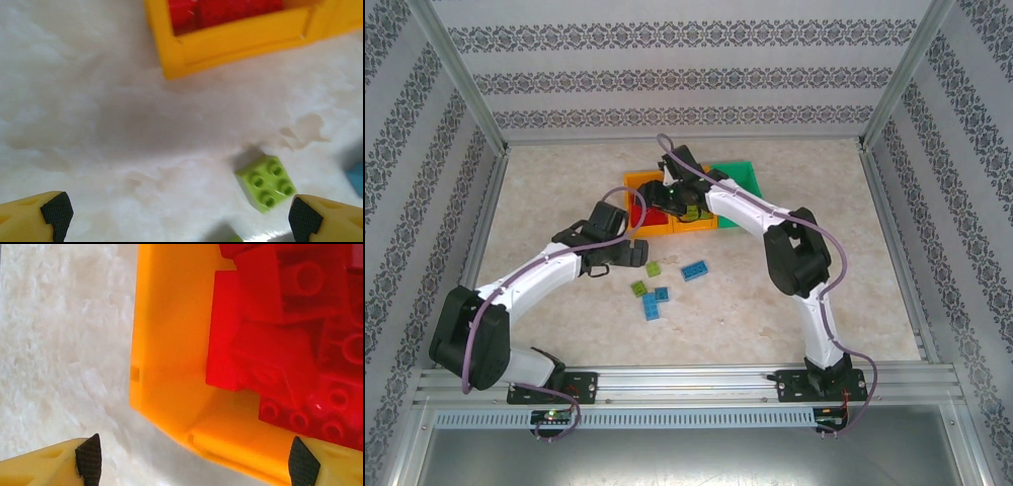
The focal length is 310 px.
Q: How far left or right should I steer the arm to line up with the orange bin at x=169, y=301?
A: 1.2 cm to the left.
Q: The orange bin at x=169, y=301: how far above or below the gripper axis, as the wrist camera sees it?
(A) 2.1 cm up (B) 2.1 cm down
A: (A) 2.1 cm up
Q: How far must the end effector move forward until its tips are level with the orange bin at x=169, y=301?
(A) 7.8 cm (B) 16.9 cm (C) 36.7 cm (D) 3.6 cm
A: (A) 7.8 cm
